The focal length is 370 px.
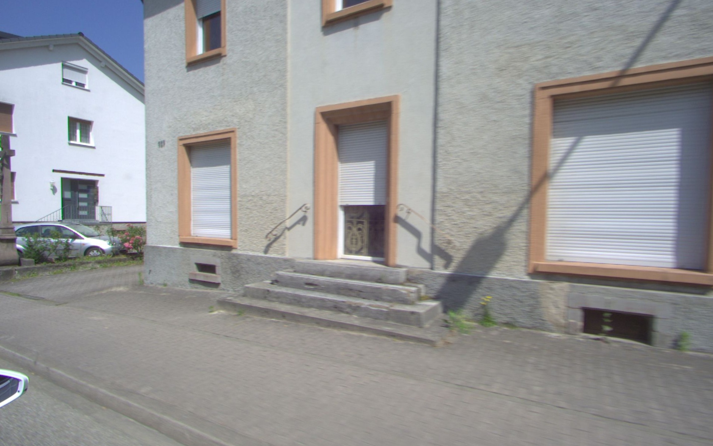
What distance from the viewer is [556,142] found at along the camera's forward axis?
466 centimetres

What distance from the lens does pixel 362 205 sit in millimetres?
6247

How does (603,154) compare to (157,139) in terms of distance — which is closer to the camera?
(603,154)

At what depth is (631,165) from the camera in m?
4.28

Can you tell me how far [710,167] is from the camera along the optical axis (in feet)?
12.9

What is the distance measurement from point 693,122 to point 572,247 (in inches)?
68.0

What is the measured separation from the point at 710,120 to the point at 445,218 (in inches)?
115

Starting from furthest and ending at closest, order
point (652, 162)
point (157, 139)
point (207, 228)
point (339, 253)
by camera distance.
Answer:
point (157, 139) → point (207, 228) → point (339, 253) → point (652, 162)

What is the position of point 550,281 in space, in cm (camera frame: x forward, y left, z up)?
(450, -236, -68)

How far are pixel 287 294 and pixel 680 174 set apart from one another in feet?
16.5

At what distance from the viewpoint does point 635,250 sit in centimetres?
426

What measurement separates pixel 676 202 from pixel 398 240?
328 centimetres

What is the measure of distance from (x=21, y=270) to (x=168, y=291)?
5.91m

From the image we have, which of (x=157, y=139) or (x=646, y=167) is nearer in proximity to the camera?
(x=646, y=167)

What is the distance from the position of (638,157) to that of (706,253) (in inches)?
46.7

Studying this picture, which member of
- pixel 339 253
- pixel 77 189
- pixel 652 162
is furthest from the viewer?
pixel 77 189

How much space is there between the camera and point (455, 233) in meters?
5.08

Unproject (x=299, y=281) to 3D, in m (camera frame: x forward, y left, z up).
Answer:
(5.77, 0.88, -0.88)

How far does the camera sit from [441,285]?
17.0 feet

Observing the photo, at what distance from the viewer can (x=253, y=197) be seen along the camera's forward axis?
7115 millimetres

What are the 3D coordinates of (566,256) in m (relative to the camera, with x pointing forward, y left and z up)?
(4.62, -2.62, -0.40)

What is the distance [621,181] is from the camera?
14.2 feet

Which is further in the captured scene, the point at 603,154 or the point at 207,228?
the point at 207,228
